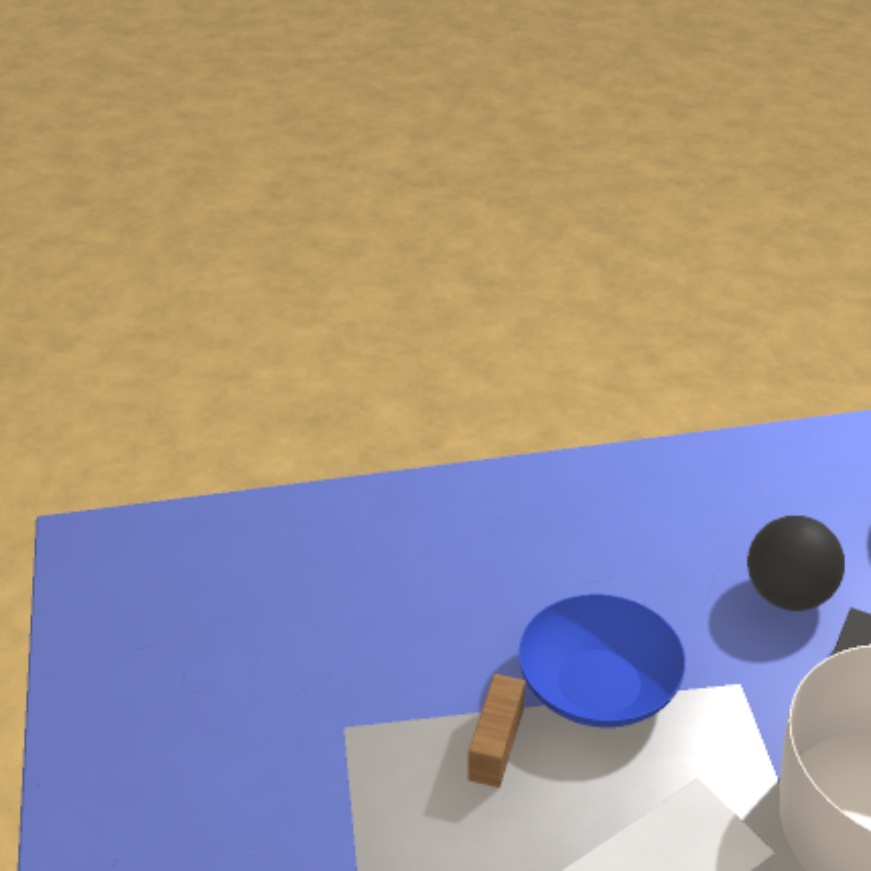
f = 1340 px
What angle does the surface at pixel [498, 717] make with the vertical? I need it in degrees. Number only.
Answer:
90
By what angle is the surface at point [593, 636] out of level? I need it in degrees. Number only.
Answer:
29
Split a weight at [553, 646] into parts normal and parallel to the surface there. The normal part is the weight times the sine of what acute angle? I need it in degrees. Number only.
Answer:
57
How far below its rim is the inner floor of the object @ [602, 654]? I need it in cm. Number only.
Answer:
3
